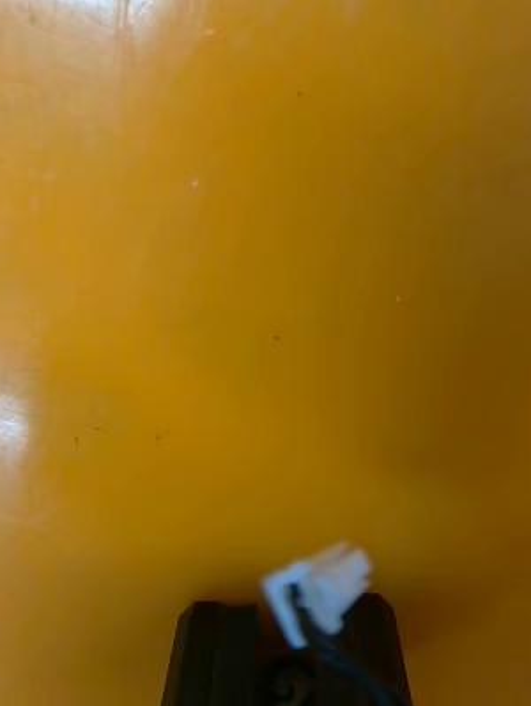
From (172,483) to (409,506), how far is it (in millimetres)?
33

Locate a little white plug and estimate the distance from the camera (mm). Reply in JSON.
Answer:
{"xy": [319, 583], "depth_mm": 99}

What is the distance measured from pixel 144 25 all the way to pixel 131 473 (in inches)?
2.15

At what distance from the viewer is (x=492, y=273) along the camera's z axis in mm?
83

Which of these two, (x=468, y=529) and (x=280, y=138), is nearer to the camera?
(x=280, y=138)

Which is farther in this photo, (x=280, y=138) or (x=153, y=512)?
(x=153, y=512)

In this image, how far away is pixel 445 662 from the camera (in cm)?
11.2

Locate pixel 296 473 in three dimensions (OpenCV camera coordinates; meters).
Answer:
(0.004, 0.016, 0.094)

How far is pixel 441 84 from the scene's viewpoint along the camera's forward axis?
72 mm

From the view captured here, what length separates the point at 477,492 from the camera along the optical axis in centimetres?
9.7

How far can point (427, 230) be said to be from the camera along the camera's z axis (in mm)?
80

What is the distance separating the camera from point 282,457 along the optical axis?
0.093 m

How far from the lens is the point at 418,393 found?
89 mm

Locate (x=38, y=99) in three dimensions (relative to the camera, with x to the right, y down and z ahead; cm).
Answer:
(-2.4, -2.7, 7.2)

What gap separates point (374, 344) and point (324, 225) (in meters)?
0.017

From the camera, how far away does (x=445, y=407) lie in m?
0.091

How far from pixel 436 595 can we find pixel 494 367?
0.038 metres
